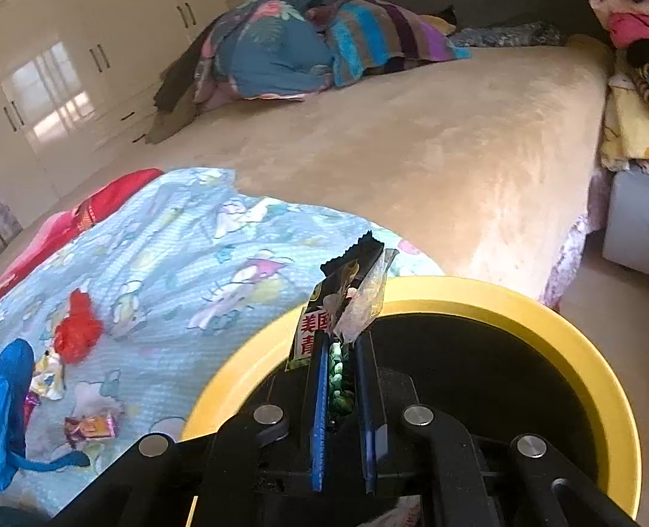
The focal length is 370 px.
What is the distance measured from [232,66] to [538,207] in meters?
0.901

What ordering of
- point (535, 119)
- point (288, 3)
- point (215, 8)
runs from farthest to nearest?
1. point (215, 8)
2. point (288, 3)
3. point (535, 119)

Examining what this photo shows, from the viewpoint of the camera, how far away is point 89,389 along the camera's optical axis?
31.1 cm

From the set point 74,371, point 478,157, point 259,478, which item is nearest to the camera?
point 259,478

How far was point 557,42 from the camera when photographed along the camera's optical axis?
0.805 m

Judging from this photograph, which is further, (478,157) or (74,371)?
(478,157)

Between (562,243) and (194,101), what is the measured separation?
1545 mm

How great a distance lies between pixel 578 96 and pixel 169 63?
2.870 m

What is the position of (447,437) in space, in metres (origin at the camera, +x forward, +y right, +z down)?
(0.070, 0.026, 0.038)

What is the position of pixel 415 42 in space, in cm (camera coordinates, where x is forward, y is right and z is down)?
(88.1, 24.9, -61.9)

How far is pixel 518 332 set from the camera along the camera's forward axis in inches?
8.18

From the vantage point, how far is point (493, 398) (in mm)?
212

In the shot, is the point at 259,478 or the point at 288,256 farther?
the point at 288,256

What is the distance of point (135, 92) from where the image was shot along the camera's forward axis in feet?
7.749

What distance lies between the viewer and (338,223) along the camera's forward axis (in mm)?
407

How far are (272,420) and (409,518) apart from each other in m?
0.338

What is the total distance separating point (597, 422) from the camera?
14.3cm

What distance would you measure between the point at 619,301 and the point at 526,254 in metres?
0.418

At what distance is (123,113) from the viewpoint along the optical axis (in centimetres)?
236.4

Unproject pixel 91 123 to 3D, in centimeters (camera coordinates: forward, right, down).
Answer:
(222.6, -177.0, -103.1)

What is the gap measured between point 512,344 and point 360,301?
0.145 metres

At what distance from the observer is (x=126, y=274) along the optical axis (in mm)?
455

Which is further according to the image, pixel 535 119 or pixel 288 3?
pixel 288 3
